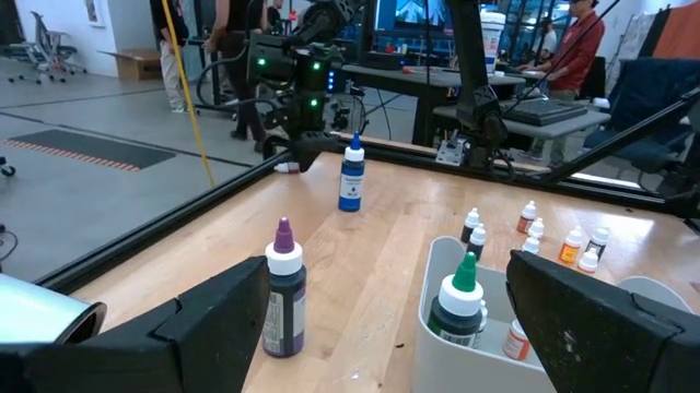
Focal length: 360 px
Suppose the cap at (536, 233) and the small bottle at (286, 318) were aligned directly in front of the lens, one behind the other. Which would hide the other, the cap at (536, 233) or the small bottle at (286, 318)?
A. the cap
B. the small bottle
B
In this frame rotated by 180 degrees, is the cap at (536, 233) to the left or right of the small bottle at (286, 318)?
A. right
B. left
B
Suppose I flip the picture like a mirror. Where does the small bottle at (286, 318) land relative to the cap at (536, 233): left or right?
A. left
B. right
B
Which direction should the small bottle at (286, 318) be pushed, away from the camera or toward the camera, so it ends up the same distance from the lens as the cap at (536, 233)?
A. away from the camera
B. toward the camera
A
